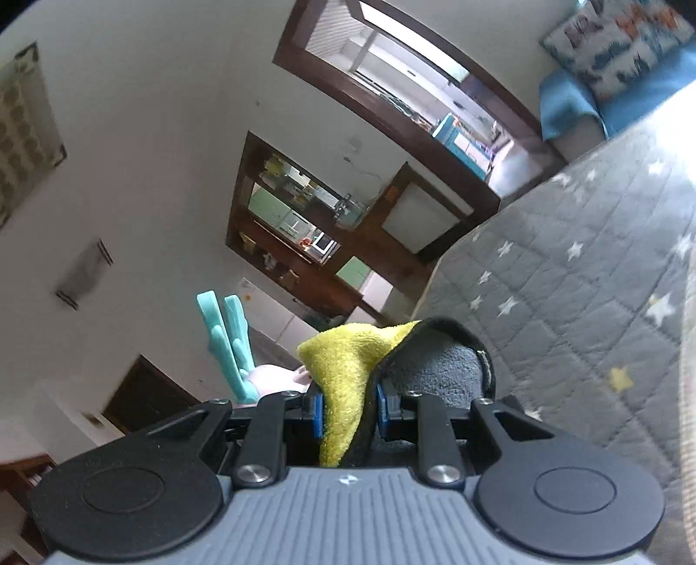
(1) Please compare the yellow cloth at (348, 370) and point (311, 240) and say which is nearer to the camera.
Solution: The yellow cloth at (348, 370)
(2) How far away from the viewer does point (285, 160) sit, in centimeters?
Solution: 287.9 centimeters
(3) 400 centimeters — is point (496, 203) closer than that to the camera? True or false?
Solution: True
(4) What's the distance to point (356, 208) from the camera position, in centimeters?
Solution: 261.1 centimeters
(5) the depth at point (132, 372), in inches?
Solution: 141.9 inches
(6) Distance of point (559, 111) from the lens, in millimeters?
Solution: 824 millimeters
